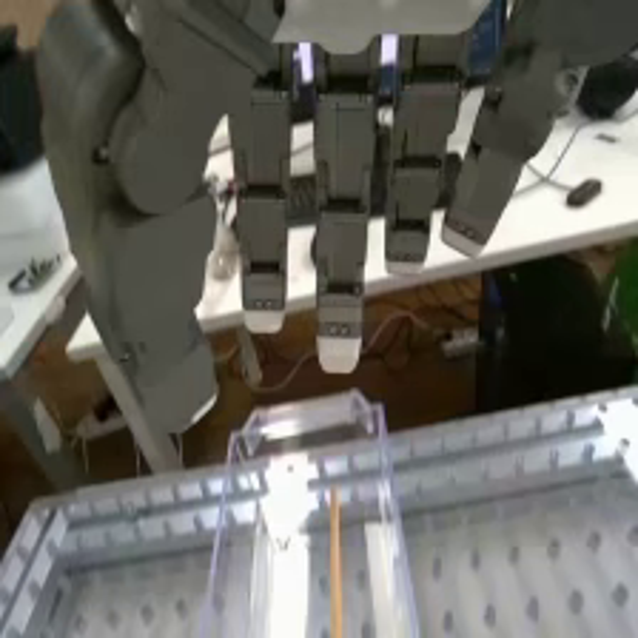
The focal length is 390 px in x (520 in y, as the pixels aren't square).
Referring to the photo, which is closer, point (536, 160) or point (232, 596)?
point (232, 596)

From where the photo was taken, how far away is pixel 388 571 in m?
0.248

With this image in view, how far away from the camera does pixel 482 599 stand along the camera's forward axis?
0.795 ft

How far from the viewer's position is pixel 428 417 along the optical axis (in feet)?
4.363

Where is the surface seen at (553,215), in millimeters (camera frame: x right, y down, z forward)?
(362, -121, 608)

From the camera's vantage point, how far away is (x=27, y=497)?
146.0cm

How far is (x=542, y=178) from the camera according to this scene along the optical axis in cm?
68.3

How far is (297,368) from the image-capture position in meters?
1.584

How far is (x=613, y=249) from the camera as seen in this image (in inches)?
67.55

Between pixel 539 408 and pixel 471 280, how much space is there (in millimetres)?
1530

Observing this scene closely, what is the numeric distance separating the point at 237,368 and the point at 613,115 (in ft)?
4.482

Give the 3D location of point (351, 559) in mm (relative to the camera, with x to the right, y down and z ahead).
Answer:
(21, 134, 285)

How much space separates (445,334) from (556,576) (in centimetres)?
136.4

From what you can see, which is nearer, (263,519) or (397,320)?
(263,519)

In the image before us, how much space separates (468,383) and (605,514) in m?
1.178

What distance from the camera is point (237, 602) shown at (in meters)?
0.281

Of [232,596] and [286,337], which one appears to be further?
[286,337]
